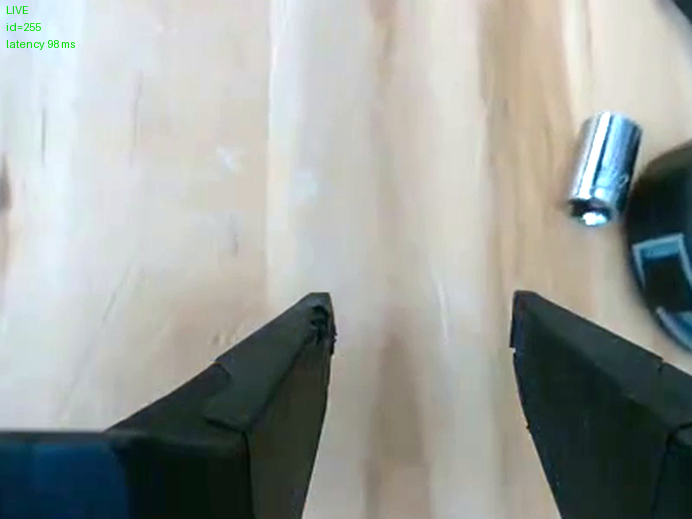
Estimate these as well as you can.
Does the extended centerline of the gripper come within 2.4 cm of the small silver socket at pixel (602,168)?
no

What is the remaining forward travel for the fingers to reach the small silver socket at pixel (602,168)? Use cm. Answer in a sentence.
Measured along the approach axis, the fingertips are short of the small silver socket at pixel (602,168) by 5.0 cm.

